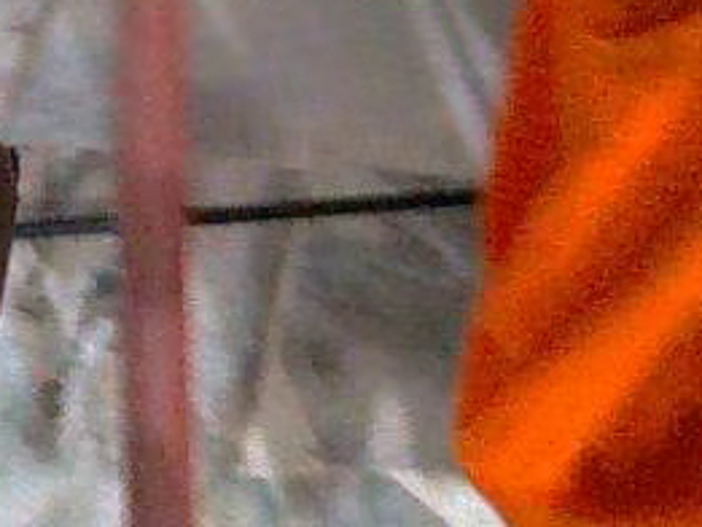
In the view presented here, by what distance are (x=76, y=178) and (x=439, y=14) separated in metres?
0.45

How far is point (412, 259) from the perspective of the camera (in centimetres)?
100.9

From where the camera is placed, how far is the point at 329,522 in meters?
0.87

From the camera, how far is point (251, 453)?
0.88 meters

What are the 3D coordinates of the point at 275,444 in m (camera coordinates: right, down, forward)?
(-0.061, 0.143, 0.893)

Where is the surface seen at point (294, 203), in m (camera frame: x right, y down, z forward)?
(-0.050, -0.055, 0.977)

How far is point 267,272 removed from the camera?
97.0cm

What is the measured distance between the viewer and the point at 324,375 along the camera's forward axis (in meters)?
0.93

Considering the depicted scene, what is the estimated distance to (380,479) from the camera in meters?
0.90

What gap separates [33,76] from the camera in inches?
40.34

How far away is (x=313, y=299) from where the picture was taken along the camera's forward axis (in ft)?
3.17
